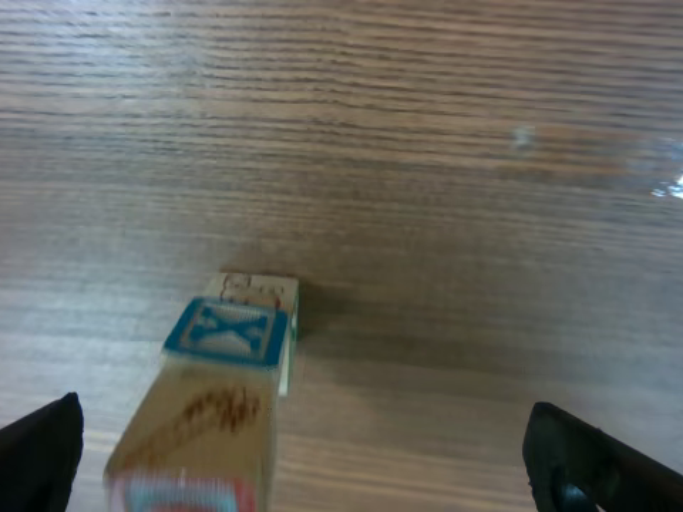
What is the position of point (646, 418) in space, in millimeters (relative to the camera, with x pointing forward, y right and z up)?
(191, 120, -64)

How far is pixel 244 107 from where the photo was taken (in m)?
0.145

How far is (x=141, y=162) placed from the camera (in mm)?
152

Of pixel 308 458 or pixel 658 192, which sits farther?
pixel 308 458

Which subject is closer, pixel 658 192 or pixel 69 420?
pixel 69 420

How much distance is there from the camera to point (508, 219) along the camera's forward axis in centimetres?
15.9

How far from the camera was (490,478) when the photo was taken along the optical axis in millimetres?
206

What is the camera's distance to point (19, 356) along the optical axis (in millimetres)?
184

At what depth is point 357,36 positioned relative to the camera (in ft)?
0.450

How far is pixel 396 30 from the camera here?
0.449 ft

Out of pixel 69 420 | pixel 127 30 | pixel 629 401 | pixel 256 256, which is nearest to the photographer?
pixel 69 420

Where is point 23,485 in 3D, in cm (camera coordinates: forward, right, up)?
(7.3, -5.4, -3.9)

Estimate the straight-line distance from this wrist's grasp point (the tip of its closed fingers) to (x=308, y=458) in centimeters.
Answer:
12.2

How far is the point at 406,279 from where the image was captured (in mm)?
168

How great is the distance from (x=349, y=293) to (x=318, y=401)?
52 millimetres

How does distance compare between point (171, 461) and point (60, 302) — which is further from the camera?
point (60, 302)

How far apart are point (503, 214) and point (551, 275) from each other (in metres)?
0.030

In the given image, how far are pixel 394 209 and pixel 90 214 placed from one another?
0.108 m

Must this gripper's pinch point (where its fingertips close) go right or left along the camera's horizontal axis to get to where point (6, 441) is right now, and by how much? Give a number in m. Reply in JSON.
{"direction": "left", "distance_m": 0.045}

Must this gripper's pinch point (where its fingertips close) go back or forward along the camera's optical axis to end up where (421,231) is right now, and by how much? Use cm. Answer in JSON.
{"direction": "forward", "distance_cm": 6.6}

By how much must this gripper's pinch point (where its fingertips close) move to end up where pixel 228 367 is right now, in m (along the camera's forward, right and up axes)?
(0.017, -0.020, 0.007)

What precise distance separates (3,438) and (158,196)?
101 mm

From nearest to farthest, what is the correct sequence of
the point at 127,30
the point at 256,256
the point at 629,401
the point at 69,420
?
the point at 69,420
the point at 127,30
the point at 256,256
the point at 629,401

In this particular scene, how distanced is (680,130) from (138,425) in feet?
0.563

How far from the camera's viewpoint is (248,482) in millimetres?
87

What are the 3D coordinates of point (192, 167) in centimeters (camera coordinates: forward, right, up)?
(15.3, -5.0, 3.0)

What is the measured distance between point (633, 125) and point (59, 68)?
0.181 meters
